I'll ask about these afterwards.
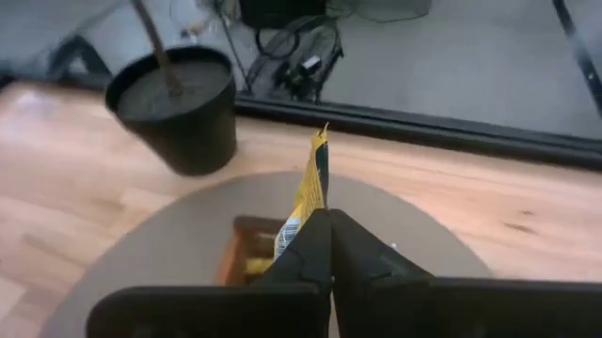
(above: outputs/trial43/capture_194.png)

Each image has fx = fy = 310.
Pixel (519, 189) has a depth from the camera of 0.297 m.
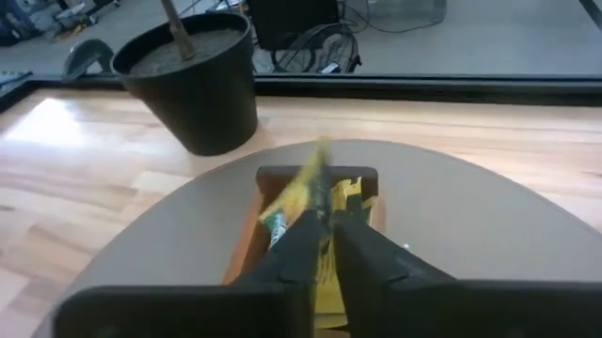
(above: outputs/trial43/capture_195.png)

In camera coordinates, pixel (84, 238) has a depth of 0.255 m.
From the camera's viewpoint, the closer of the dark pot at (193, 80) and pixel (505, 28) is the dark pot at (193, 80).
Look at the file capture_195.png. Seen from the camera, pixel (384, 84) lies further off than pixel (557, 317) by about 0.274 m.
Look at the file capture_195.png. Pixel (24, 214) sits 0.288 m from the camera.
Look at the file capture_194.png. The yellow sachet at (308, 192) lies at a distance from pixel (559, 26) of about 2.766 m.
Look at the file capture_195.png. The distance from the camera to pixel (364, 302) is 0.074 m.
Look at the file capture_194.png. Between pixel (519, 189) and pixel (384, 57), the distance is 1.832 m.
